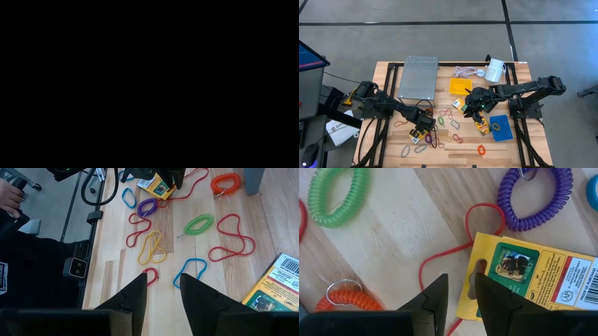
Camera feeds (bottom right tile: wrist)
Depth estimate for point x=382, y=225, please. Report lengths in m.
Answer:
about 0.122 meters
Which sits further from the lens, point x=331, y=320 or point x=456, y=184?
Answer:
point x=456, y=184
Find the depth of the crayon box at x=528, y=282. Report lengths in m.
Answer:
about 0.116 meters
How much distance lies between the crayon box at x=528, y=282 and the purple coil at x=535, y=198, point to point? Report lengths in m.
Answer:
about 0.066 meters
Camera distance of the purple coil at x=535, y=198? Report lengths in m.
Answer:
about 0.117 meters
